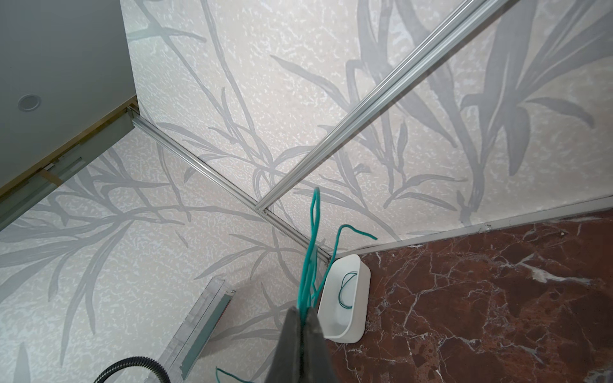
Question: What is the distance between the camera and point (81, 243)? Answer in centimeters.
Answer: About 65.0 cm

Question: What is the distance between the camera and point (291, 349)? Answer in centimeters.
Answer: About 6.8 cm

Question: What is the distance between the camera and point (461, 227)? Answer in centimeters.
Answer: About 56.0 cm

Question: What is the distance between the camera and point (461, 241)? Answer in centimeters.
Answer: About 51.9 cm

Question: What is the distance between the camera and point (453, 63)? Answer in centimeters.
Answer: About 33.7 cm

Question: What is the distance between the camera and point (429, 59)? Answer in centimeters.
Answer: About 31.1 cm

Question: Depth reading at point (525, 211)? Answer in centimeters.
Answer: About 45.6 cm

